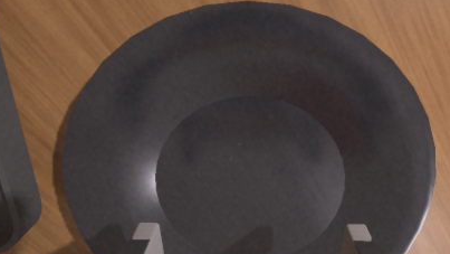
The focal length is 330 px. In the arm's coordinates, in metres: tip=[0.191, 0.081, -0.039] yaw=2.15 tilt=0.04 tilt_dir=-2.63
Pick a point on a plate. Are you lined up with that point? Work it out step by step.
Plate: at (249, 158)
Going straight down, the gripper lands at: (252, 186)
Error right in the image ~ -0.002 m
Error up in the image ~ 0.016 m
Image right, in the arm's axes = (cos(yaw), sin(yaw)) = (cos(2.15), sin(2.15)) = (-0.547, 0.837)
Image up, in the arm's axes = (-sin(yaw), cos(yaw)) = (-0.837, -0.547)
Move = error right * image right + error up * image up = -0.002 * (-0.547, 0.837) + 0.016 * (-0.837, -0.547) = (-0.012, -0.010) m
Target = tip + move = (0.191, 0.081) + (-0.012, -0.010) = (0.179, 0.071) m
Distance to move = sqrt((-0.012)**2 + (-0.010)**2) = 0.016 m
Lined up (within 0.02 m)? 0.016 < 0.02, so yes
